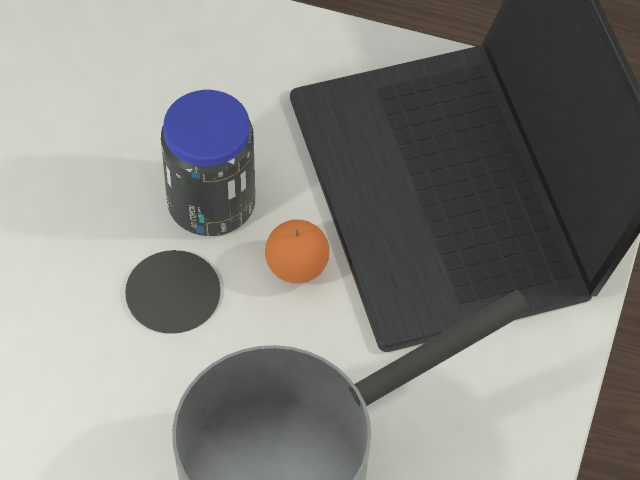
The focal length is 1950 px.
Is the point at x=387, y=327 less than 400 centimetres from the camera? yes
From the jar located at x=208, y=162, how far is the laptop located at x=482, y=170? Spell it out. twenty-nine centimetres
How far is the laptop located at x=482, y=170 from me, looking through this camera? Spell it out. one hundred ninety-one centimetres
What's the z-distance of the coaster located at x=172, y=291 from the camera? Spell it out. one hundred eighty-four centimetres
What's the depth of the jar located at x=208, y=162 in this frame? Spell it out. one hundred seventy-eight centimetres
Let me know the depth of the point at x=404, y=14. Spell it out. three hundred centimetres
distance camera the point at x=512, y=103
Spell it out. one hundred ninety-five centimetres
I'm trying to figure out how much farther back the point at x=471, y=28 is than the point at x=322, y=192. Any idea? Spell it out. one hundred eight centimetres
